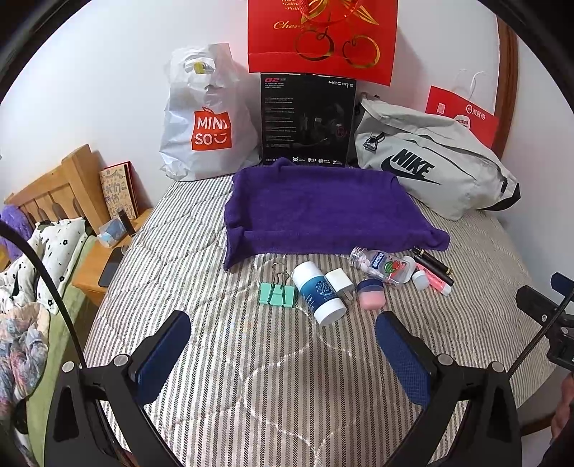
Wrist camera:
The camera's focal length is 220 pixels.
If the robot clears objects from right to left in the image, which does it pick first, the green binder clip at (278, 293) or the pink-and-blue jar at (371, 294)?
the pink-and-blue jar
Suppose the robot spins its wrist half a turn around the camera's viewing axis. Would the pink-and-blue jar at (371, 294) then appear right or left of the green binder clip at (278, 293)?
left
